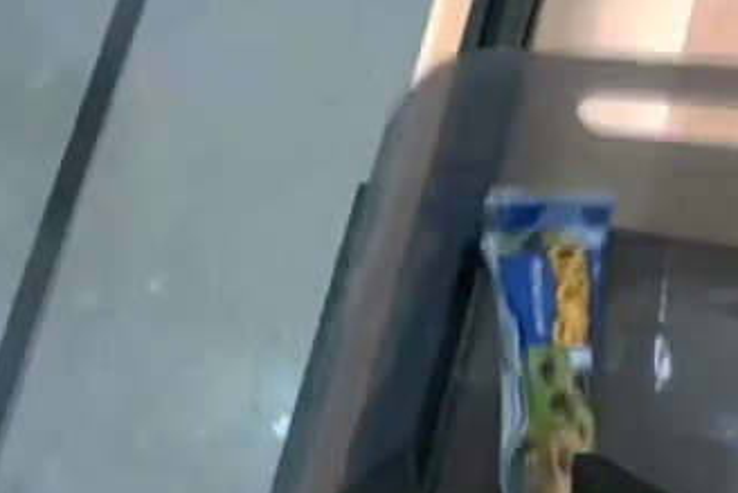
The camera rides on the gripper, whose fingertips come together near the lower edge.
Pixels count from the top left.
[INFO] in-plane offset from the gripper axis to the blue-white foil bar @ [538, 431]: Right 0.021 metres and down 0.035 metres.
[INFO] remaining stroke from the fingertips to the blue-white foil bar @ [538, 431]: 0.090 metres.
